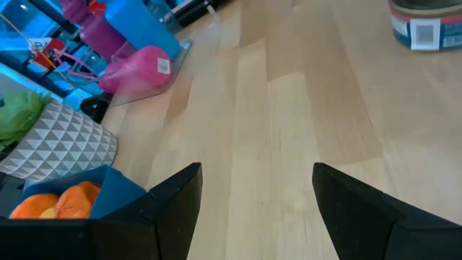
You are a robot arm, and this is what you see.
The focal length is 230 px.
Operator: Right or left: which way to slide the gripper toward the can?
Robot: right
Operator: After a 20 centimeters push forward along its pointing axis, is the end effector still shy of the can?
Robot: Nope.
Operator: Figure out if the end effector must move up or down in its own image frame to point at the can.
Robot: up
